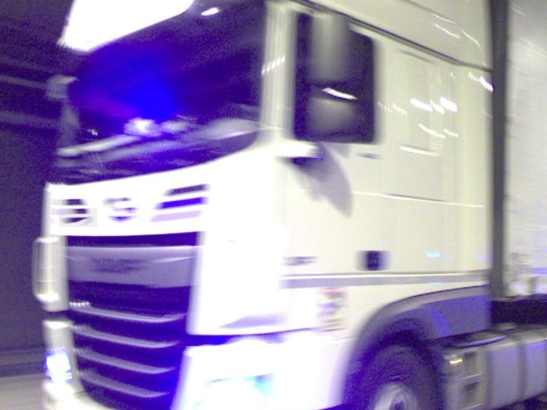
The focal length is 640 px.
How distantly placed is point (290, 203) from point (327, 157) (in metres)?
0.35

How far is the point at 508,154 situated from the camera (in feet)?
18.7

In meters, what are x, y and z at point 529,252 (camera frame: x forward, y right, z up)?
(5.72, 2.13, -0.40)

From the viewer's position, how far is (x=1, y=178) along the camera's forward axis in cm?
928

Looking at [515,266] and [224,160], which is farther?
[515,266]

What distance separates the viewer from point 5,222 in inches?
364

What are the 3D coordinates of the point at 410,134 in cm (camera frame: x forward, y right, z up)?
(454, 91, 45)

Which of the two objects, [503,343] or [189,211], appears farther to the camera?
[503,343]

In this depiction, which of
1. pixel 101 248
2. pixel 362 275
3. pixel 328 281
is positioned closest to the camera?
pixel 328 281

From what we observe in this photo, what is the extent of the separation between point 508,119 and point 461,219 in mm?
1244

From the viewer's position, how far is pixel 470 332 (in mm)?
5191

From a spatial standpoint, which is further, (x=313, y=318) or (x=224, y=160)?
(x=224, y=160)

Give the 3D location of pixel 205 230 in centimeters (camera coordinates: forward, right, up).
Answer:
(412, -44, -16)

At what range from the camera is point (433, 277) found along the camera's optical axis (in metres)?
4.56

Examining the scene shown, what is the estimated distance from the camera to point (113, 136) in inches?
212

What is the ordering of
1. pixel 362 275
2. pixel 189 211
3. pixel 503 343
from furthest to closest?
pixel 503 343
pixel 189 211
pixel 362 275

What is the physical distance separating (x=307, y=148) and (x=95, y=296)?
231cm

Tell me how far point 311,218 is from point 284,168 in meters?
0.32

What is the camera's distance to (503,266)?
554 cm

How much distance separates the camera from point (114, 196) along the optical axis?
497 centimetres

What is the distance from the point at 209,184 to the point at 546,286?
3.40m

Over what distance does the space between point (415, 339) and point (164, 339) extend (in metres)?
1.83

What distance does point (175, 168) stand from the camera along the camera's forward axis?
445 centimetres
